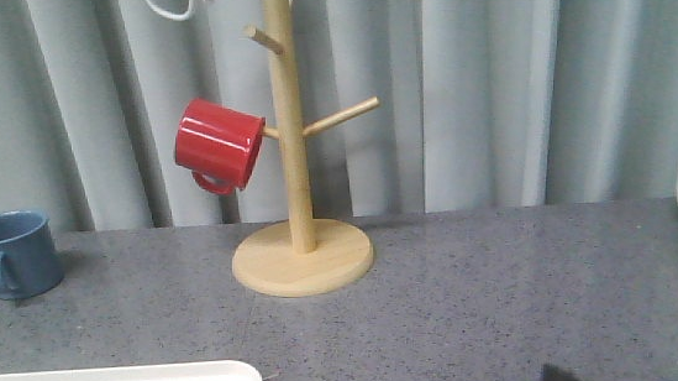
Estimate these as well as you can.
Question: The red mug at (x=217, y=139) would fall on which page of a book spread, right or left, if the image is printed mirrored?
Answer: right

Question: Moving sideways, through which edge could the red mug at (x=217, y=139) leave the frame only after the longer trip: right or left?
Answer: right

